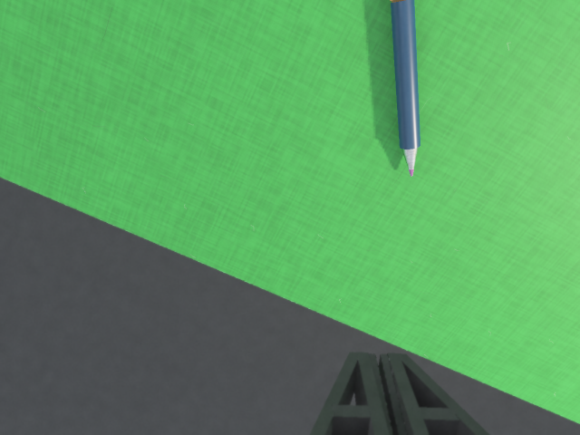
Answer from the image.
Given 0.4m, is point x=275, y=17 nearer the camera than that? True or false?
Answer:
true
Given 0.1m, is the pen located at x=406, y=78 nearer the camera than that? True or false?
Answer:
false
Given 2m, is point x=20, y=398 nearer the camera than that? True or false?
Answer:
true
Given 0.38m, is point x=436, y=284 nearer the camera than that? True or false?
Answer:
true
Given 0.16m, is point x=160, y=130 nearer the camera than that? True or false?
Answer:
false
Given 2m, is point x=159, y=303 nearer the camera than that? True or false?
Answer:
true
